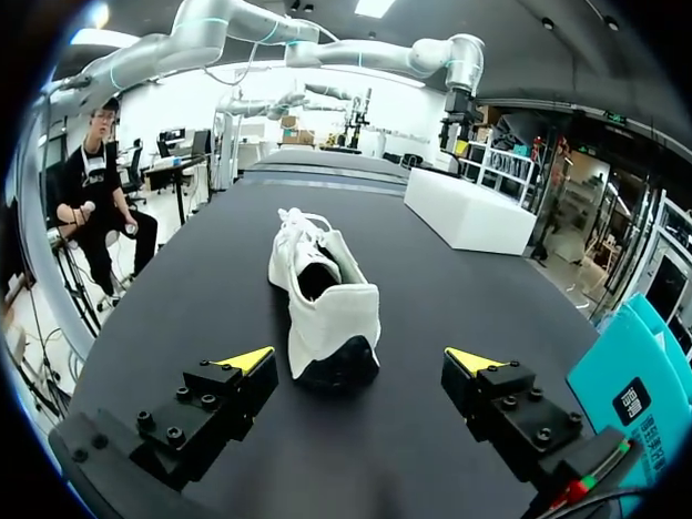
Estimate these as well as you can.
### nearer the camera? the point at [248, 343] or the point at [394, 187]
the point at [248, 343]

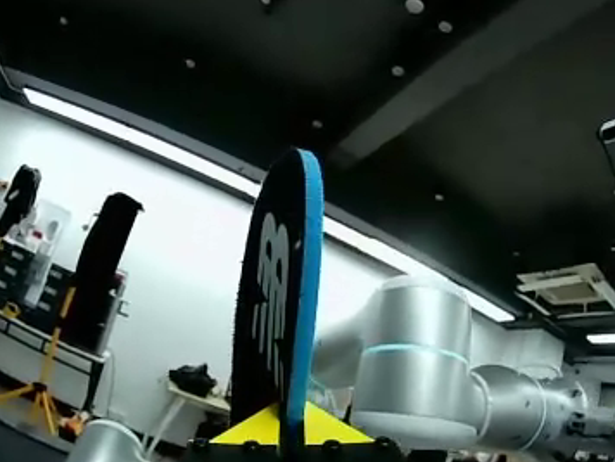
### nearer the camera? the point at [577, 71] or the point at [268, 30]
the point at [577, 71]

